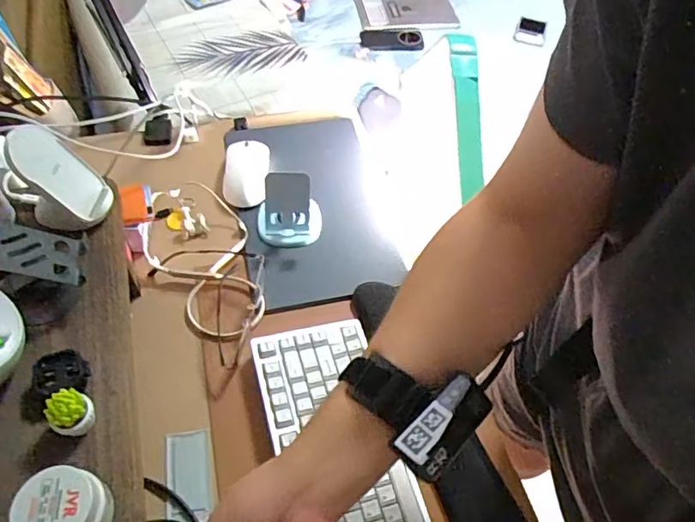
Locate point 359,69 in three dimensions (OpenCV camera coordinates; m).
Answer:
(0.026, -0.424, 1.185)

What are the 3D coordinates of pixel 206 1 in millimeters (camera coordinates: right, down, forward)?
(-307, -565, 1167)

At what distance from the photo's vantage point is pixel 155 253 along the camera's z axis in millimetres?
701

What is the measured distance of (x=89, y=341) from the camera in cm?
52.5

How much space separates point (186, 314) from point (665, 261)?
20.78 inches

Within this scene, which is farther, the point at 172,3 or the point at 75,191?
the point at 172,3

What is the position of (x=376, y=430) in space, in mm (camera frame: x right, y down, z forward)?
(19, 114, 360)

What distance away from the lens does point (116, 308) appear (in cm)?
55.8

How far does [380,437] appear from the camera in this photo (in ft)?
1.179

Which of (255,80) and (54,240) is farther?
(255,80)

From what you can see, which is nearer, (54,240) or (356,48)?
(54,240)

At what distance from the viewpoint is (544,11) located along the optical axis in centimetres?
134.7

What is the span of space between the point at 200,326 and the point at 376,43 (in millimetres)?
884

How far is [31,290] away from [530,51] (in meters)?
1.210

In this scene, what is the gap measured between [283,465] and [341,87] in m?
0.901

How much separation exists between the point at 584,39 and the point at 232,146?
0.582m

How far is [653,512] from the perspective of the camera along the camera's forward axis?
0.460 m

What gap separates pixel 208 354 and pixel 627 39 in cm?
53.5

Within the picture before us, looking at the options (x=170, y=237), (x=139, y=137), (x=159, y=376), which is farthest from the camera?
(x=139, y=137)

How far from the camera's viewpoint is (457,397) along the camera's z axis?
34.1 centimetres

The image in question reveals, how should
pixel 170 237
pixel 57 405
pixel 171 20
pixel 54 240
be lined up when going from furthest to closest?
pixel 171 20
pixel 170 237
pixel 54 240
pixel 57 405

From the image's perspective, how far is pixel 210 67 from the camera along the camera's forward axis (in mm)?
1026

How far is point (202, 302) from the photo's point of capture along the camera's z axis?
668 mm
